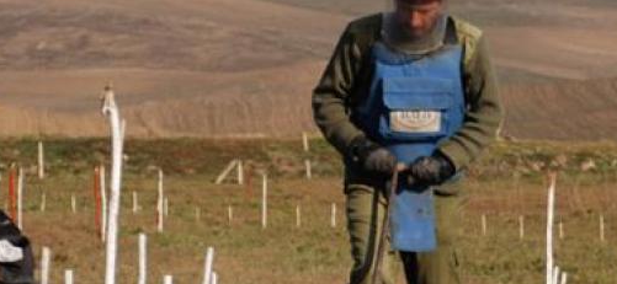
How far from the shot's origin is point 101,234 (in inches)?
1181

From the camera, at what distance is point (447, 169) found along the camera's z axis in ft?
39.0

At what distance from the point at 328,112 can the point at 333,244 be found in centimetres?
2108

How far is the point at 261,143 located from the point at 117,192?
53.9 metres

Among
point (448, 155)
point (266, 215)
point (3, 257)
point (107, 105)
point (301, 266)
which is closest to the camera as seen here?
point (107, 105)

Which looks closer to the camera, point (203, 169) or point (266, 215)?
point (266, 215)

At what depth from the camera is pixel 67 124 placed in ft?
253

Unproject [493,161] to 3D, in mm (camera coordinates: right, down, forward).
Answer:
(4733, 505, 63601)

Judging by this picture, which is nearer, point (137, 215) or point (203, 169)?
point (137, 215)

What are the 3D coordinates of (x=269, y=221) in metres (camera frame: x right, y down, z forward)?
(-0.63, 1.28, 39.68)

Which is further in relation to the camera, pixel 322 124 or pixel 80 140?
pixel 80 140

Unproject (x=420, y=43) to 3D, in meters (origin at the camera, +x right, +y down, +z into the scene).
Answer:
(0.54, -0.48, 12.05)

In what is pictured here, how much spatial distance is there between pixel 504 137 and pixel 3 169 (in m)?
25.3

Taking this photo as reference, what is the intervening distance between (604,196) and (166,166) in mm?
11968

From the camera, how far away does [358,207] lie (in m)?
12.0

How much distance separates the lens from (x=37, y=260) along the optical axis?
2467 cm

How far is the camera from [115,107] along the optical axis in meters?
10.1

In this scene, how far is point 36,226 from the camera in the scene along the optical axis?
30941mm

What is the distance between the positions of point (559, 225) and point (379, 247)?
30.1 m

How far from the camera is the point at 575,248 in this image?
112 ft

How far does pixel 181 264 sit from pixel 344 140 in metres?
15.2

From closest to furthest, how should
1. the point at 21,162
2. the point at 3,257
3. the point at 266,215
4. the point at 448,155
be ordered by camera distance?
the point at 448,155 < the point at 3,257 < the point at 266,215 < the point at 21,162

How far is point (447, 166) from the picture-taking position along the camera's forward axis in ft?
39.0
